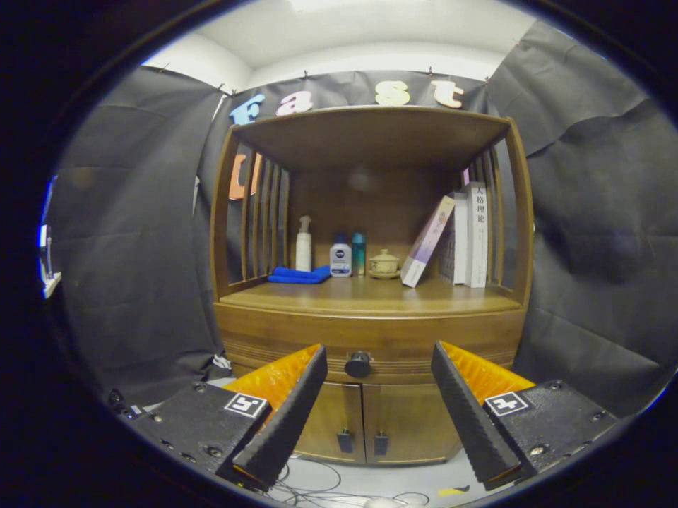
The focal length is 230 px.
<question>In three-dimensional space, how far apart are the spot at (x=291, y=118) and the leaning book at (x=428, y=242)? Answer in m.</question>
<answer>0.403 metres</answer>
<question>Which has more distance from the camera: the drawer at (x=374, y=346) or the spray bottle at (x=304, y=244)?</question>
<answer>the spray bottle</answer>
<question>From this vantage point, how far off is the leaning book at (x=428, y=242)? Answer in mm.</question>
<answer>459 millimetres</answer>
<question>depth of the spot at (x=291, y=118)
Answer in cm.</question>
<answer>34.1 centimetres</answer>
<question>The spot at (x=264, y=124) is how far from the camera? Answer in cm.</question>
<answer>35.1 centimetres</answer>
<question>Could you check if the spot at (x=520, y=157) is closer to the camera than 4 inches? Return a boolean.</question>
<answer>false</answer>
